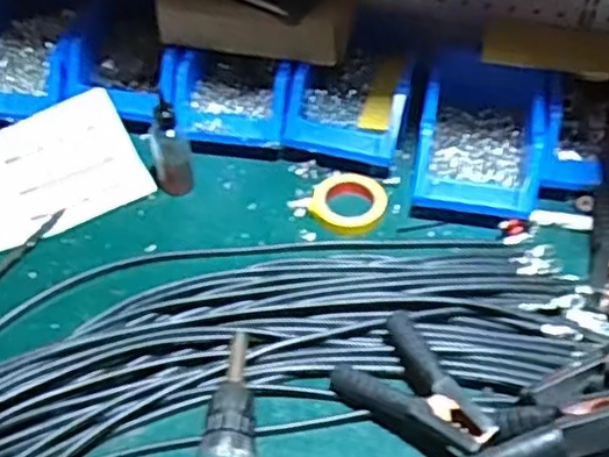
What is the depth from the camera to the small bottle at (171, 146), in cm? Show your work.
Edges: (160, 96), (174, 196)
Real size across the view ≈ 9.9 cm
Apparent size = √((174 − 160)² + (196 − 96)²) = 101 px
Focal length ≈ 770 px
Depth = focal length × real size ÷ apparent size = 770 × 9.9 ÷ 101 = 75.5 cm
